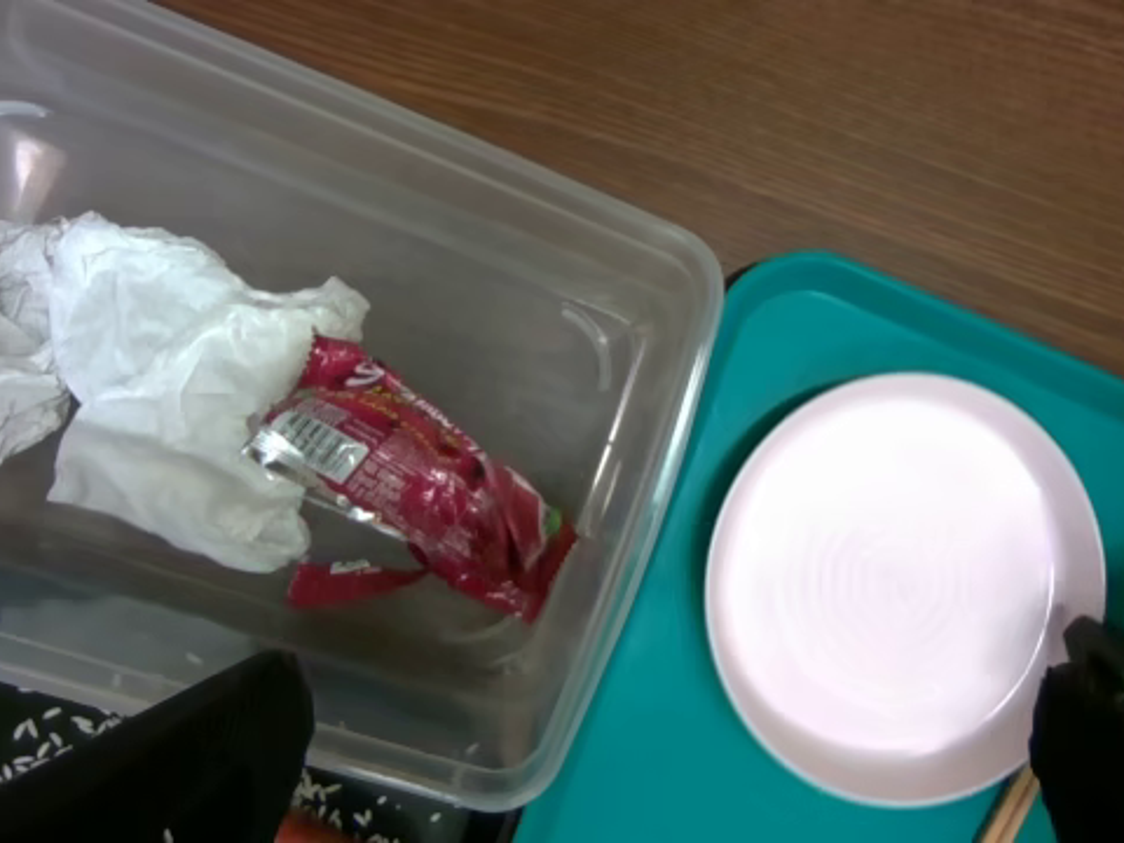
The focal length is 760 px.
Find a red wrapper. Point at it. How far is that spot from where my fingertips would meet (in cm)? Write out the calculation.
Where the fingertips would meet: pixel (666, 692), depth: about 9.5 cm
Red wrapper: pixel (352, 434), depth: about 25.0 cm
Forward = object depth - fingertip depth = 25.0 - 9.5 = 15.5 cm
Right of the fingertips: about -10.5 cm
Down from the fingertips: about -3.0 cm
Straight-line distance = sqrt(forward^2 + right^2 + down^2) = sqrt(15.5^2 + (-10.5)^2 + (-3.0)^2) = 19.0 cm
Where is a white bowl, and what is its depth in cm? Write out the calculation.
Pixel: (909, 549)
Edge pixels: (798, 773), (998, 397)
Span in the image = sqrt((998 - 798)^2 + (773 - 397)^2) = 426 px
True span: about 19.0 cm
Distance = focal length * true span / span in the image = 760 * 19.0 / 426 = 33.9 cm
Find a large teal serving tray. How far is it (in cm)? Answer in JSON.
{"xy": [668, 776], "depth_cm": 32.9}
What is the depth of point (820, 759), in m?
0.33
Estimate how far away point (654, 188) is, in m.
0.34
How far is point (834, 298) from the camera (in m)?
0.35
